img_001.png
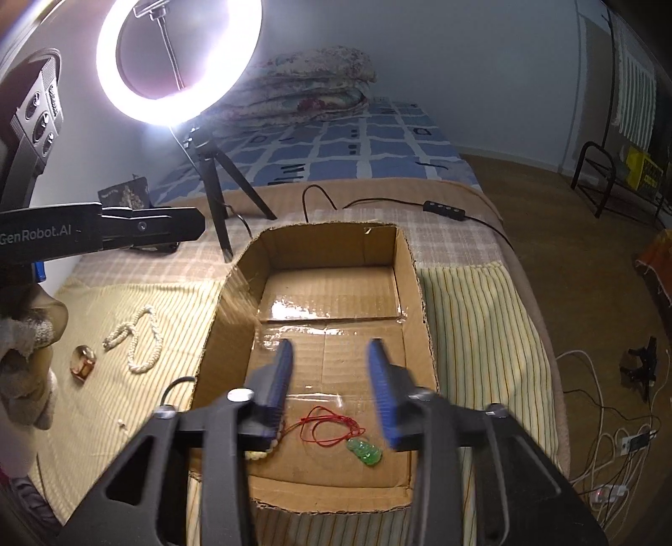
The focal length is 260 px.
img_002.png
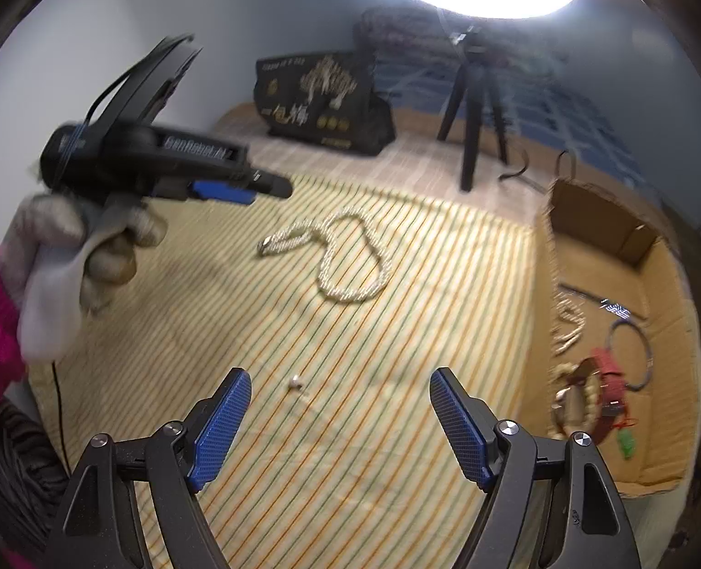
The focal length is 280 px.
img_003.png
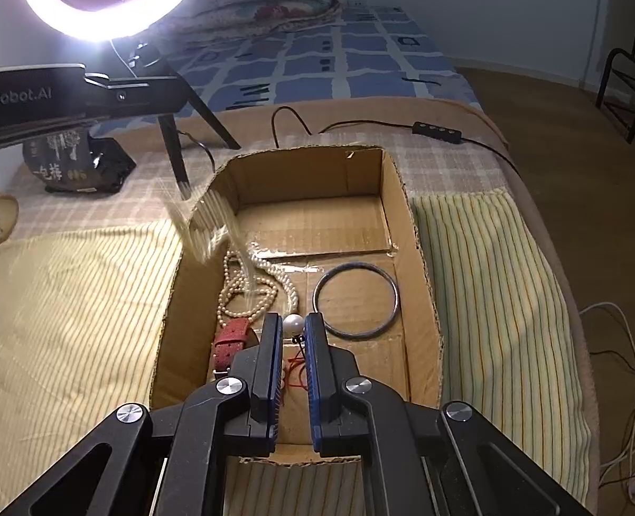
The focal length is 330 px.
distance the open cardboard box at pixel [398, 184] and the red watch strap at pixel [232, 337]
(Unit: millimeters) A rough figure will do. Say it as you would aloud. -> one hundred seventy-eight millimetres
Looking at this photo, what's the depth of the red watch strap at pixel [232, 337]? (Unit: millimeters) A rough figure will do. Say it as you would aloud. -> one hundred ninety-two millimetres
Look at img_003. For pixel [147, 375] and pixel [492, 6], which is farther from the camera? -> pixel [492, 6]
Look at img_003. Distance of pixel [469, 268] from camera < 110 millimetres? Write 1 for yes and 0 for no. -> 0
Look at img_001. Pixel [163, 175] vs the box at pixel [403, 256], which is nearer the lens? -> the box at pixel [403, 256]
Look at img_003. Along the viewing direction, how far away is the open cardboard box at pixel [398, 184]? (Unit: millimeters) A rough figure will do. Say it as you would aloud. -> two hundred sixty-three millimetres
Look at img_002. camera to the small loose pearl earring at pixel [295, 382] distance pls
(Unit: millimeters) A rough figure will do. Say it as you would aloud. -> one hundred eighty-eight millimetres
